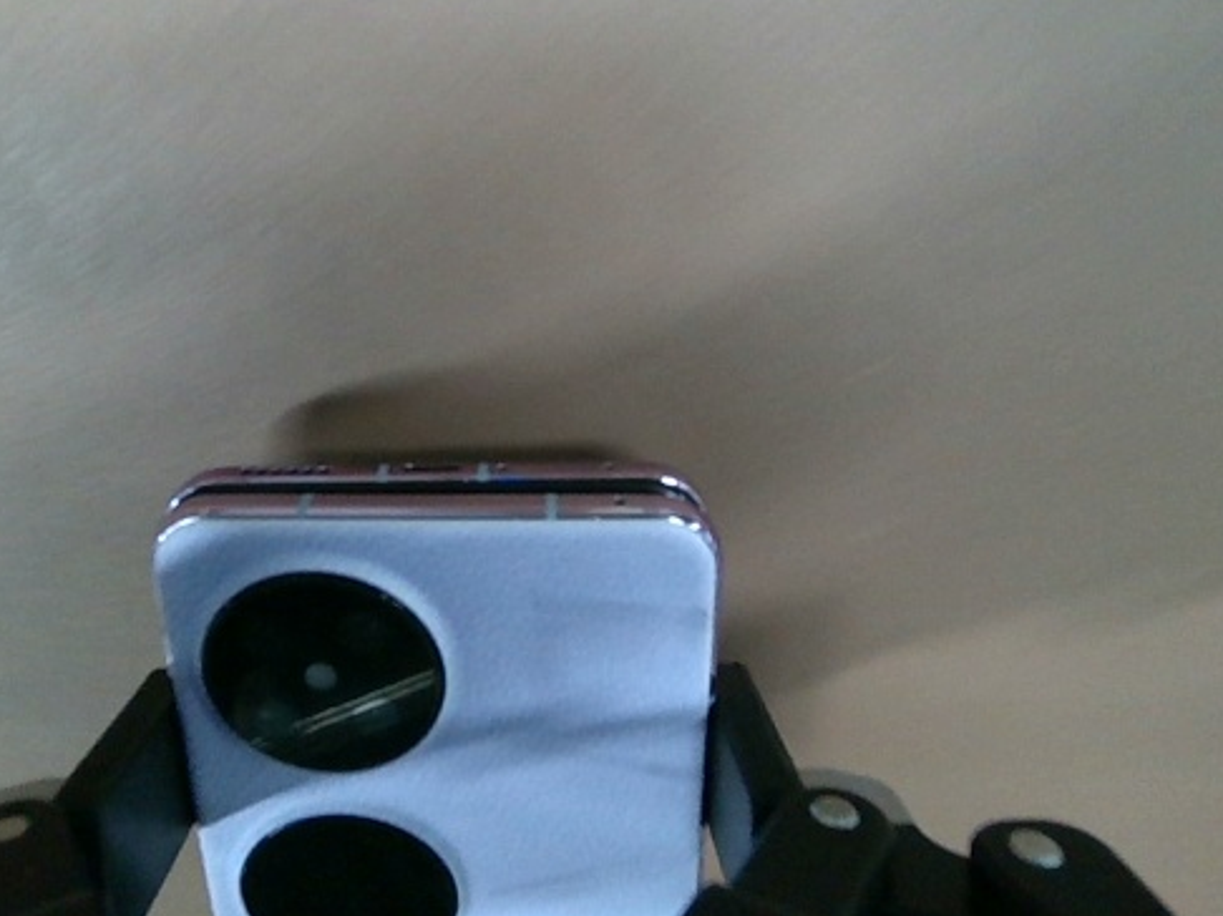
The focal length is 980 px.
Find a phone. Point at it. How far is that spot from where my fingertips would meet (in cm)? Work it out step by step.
Where the fingertips would meet: at (450, 693), depth ≈ 16.4 cm
Phone: at (439, 700), depth ≈ 13.0 cm
Ahead = object depth - fingertip depth = 13.0 - 16.4 = -3.4 cm
Right of the fingertips ≈ 0.1 cm
Down from the fingertips ≈ -1.1 cm
Distance = √(ahead² + right² + down²) = √((-3.4)² + 0.1² + (-1.1)²) = 3.6 cm
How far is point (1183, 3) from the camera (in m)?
0.12
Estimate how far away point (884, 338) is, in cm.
14.2
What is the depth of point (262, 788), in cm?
13.6
